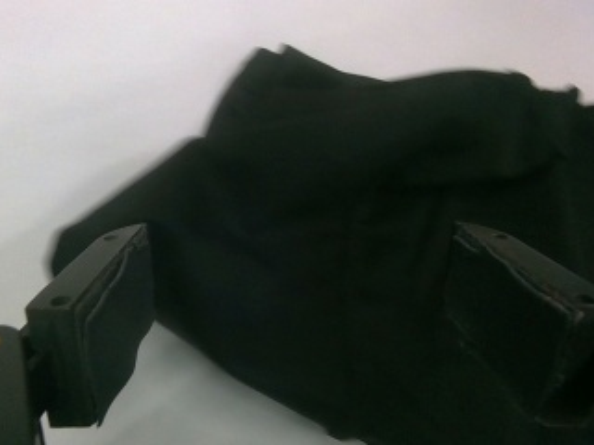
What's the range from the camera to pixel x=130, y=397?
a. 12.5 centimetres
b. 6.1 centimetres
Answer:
a
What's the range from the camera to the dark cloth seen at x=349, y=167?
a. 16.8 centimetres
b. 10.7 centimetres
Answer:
a
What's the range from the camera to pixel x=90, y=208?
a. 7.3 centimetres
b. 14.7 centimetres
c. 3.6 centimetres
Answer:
b
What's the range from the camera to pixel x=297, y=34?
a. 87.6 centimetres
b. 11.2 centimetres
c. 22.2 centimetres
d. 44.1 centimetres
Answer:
c
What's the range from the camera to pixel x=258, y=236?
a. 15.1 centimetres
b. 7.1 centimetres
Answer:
a
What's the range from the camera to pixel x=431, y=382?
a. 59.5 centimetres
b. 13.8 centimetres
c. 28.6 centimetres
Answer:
b
